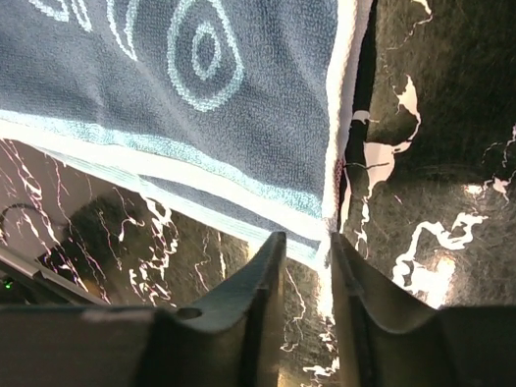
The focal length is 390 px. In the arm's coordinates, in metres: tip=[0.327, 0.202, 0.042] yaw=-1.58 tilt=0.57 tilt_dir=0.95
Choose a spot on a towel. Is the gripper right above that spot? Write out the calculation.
Towel: at (188, 76)
Spot straight below the gripper: (336, 206)
Offset right in the image ≈ -0.064 m
Offset up in the image ≈ 0.052 m
Image right, in the arm's axes = (cos(yaw), sin(yaw)) = (cos(-1.58), sin(-1.58)) = (-0.009, -1.000)
Image up, in the arm's axes = (-sin(yaw), cos(yaw)) = (1.000, -0.009)
Move = offset right × image right + offset up × image up = -0.064 × (-0.009, -1.000) + 0.052 × (1.000, -0.009) = (0.053, 0.064) m
Goal = tip + move = (0.327, 0.202) + (0.053, 0.064) = (0.380, 0.266) m
Distance to move = √(0.053² + 0.064²) = 0.083 m
Lined up (within 0.02 m)? 0.083 ≥ 0.02, so no
